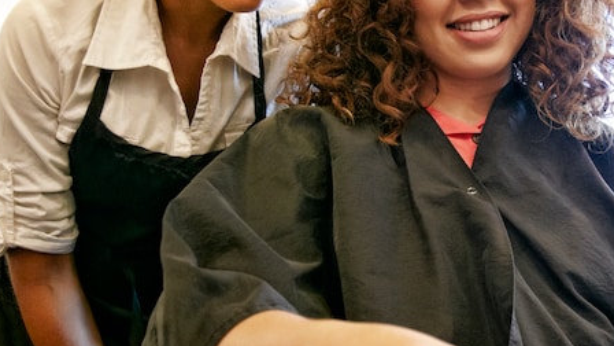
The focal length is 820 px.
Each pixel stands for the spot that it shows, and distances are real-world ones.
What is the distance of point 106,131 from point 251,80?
237mm

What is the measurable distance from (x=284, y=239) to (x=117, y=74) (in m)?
0.51

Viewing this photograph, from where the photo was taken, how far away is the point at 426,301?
0.93 metres

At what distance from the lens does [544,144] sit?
3.60 feet

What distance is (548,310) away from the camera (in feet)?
3.10

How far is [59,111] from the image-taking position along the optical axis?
1327 millimetres

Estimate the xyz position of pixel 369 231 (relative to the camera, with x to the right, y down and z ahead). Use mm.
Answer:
(73, 67, 950)

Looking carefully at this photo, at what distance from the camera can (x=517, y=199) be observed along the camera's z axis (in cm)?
102

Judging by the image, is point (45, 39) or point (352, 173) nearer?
point (352, 173)

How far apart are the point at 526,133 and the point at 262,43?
50cm

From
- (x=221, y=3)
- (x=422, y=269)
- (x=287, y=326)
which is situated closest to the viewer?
(x=287, y=326)

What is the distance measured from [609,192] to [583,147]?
9 centimetres

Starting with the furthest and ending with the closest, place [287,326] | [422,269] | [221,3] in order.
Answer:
[221,3], [422,269], [287,326]

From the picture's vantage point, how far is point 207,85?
4.34 feet

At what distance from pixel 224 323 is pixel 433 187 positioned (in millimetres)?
336

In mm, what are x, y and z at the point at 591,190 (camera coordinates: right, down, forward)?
(376, 24, 1049)

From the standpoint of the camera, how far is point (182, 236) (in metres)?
0.89

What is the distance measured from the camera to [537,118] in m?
1.12

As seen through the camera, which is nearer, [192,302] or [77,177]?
[192,302]

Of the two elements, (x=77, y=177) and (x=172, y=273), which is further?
(x=77, y=177)

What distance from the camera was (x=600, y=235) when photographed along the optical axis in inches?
40.0

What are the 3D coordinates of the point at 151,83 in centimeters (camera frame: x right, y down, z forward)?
(-24, -14, 133)

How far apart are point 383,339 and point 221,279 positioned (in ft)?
0.78
